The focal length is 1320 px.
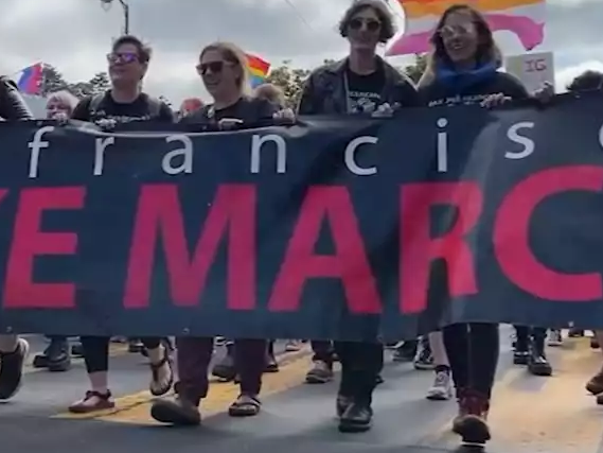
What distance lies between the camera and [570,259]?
525 centimetres

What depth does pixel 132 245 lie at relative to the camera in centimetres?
599

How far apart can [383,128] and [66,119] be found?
1.65 meters

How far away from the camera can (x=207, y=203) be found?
5.98m

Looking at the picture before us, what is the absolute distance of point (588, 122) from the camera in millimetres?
5449

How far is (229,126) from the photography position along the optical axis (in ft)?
20.2

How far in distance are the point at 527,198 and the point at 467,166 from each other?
304mm

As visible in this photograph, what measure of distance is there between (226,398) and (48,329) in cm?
156

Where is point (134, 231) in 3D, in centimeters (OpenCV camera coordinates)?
(-77, 3, 603)

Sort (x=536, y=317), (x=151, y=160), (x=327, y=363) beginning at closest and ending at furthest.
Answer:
(x=536, y=317), (x=151, y=160), (x=327, y=363)

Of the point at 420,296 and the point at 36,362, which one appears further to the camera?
the point at 36,362

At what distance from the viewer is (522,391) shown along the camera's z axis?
7685 mm

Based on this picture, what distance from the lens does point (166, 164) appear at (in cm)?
612

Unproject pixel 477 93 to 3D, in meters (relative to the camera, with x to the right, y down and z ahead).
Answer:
(0.78, -0.59, 5.96)

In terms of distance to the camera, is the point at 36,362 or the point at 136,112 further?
the point at 36,362

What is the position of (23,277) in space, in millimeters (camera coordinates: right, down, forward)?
(-1292, 239, 6096)

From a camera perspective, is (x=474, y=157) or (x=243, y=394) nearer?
(x=474, y=157)

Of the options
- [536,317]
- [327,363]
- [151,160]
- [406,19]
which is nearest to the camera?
[536,317]

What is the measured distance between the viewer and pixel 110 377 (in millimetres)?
8347

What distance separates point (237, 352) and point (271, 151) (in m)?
1.14

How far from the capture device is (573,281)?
17.1 feet

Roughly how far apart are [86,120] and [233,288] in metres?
1.75

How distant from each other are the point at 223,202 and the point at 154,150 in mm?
472
